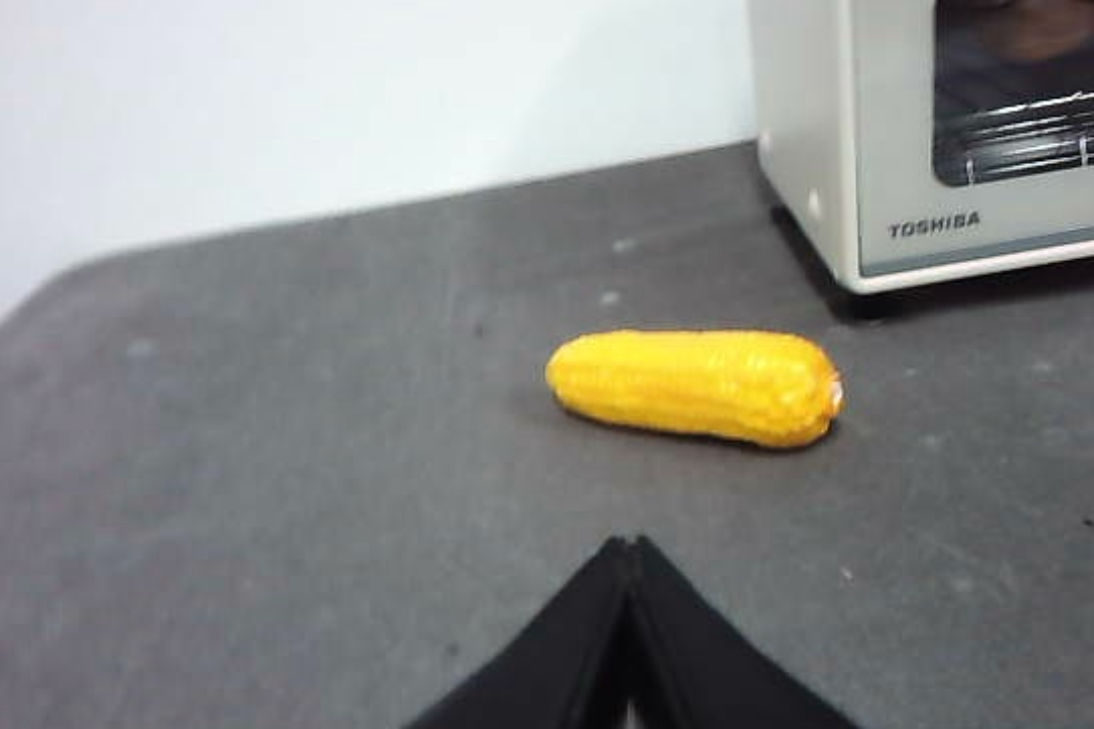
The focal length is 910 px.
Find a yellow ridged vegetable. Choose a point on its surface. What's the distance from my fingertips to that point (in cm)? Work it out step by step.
Where the fingertips would meet: pixel (633, 603), depth ≈ 12.3 cm
Yellow ridged vegetable: pixel (753, 386), depth ≈ 35.8 cm
Ahead = object depth - fingertip depth = 35.8 - 12.3 = 23.5 cm
Right of the fingertips ≈ 4.9 cm
Down from the fingertips ≈ -2.8 cm
Straight-line distance = √(ahead² + right² + down²) = √(23.5² + 4.9² + (-2.8)²) = 24.2 cm
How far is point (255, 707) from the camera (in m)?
0.300
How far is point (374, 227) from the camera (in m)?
0.713
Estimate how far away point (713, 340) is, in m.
0.382
